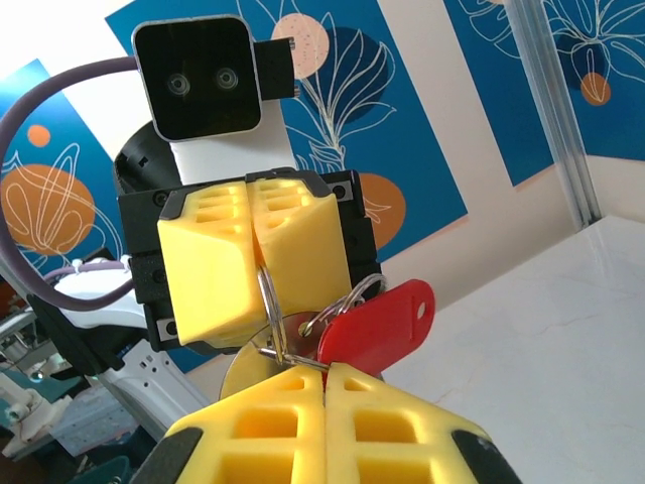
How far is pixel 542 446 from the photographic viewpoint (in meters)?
0.478

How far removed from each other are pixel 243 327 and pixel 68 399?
60.02 inches

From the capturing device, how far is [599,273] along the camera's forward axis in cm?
67.1

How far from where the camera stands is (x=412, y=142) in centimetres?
75.5

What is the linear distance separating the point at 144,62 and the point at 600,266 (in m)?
0.780

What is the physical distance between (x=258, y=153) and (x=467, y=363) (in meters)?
0.594

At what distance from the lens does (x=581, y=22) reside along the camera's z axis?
636 millimetres

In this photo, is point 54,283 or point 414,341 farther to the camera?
point 54,283

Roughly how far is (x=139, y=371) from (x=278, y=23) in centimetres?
57.6

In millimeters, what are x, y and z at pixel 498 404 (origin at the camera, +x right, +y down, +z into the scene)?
(251, 230, 555)

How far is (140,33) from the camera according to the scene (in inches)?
5.52

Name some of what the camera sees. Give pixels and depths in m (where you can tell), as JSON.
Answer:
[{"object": "small ring", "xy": [353, 295]}, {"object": "key", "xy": [378, 325], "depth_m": 0.100}, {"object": "keyring", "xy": [267, 292]}, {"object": "round silver disc", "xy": [247, 368]}]

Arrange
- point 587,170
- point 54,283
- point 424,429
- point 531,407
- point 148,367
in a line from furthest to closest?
point 587,170 → point 531,407 → point 148,367 → point 54,283 → point 424,429

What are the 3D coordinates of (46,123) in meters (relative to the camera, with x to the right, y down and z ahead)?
(-0.455, -0.197, 0.652)

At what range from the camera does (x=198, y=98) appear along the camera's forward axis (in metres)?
0.154

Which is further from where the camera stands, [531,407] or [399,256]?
[399,256]

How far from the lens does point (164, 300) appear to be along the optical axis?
0.161 m

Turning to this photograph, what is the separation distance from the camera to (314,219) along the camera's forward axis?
0.101 meters
